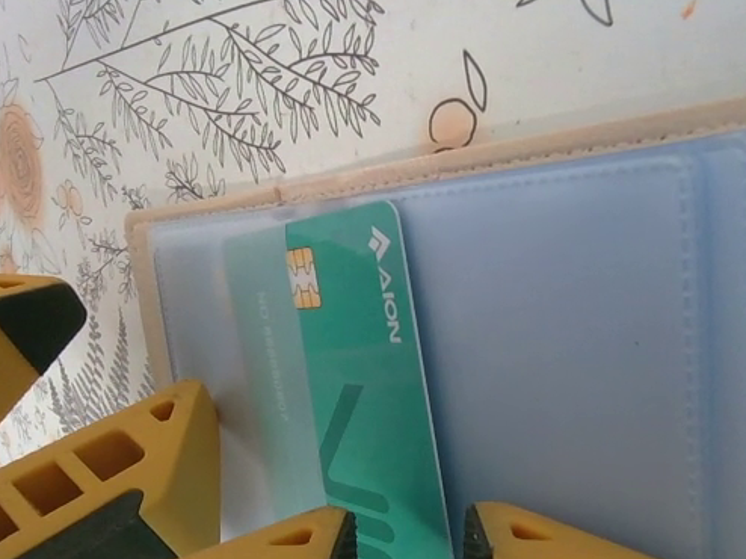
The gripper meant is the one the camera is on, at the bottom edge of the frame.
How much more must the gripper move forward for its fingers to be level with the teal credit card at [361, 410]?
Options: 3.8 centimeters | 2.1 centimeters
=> 2.1 centimeters
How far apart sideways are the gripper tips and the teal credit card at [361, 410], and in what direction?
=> left: 0.9 centimeters
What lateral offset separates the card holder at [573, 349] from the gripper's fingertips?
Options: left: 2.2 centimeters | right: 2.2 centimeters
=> right: 2.2 centimeters
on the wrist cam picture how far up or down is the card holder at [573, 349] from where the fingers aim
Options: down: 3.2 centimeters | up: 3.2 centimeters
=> up: 3.2 centimeters
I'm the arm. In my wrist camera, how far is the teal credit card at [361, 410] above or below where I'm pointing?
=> up: 0.9 centimeters
